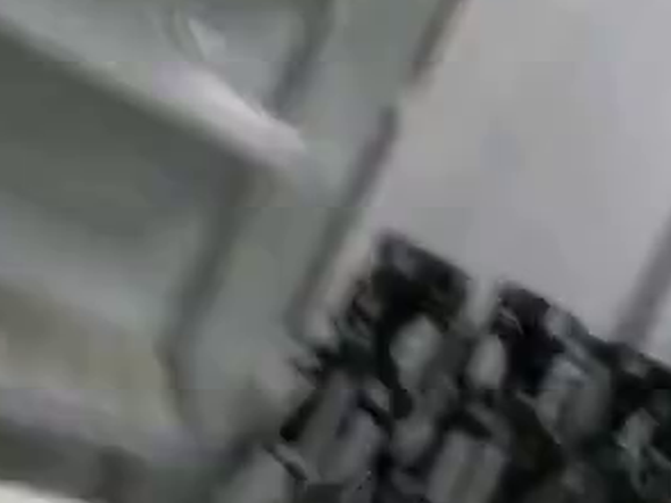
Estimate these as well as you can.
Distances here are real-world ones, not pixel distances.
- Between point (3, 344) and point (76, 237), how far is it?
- 27.4 cm
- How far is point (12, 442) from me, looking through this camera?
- 107.8 cm
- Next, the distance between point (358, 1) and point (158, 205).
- 43.8 cm
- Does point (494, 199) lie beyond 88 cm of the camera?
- yes
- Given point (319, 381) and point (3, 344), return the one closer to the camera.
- point (3, 344)
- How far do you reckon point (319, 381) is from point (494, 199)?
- 70.5 cm
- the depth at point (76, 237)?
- 120.9 cm
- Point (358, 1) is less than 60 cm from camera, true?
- no
